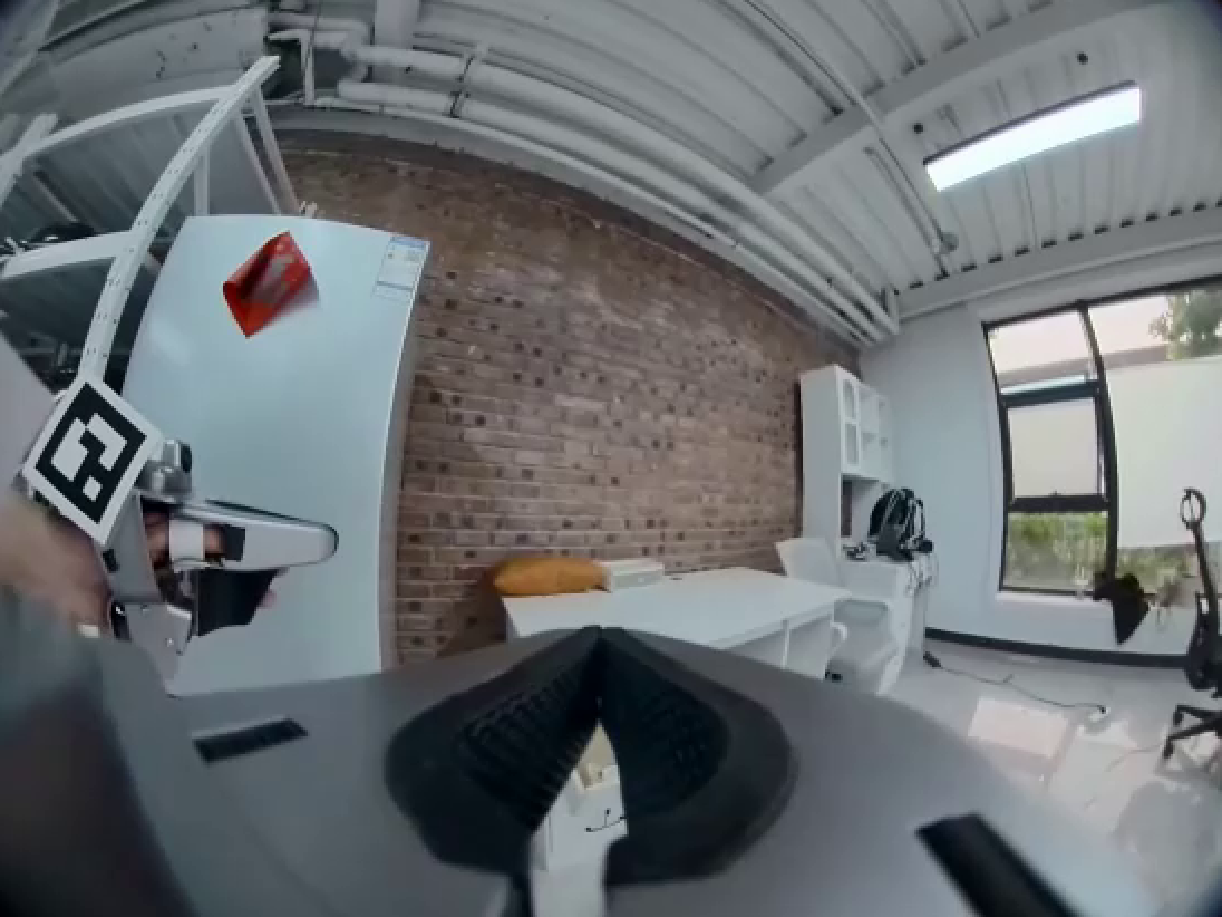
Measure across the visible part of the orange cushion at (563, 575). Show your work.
Physical span ≈ 35.6 cm
Endpoints: (493, 575), (603, 575)
Apparent span = 603 − 493 = 110 px
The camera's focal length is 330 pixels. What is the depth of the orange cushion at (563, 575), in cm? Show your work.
Depth = focal length × physical span / apparent span = 330 × 35.6 / 110 = 106.8 cm
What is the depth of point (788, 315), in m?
2.090
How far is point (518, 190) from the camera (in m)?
1.216
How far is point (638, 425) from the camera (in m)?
1.418
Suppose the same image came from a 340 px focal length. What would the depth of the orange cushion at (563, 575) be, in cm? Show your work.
Depth = focal length × physical span / apparent span = 340 × 35.6 / 110 = 110.0 cm
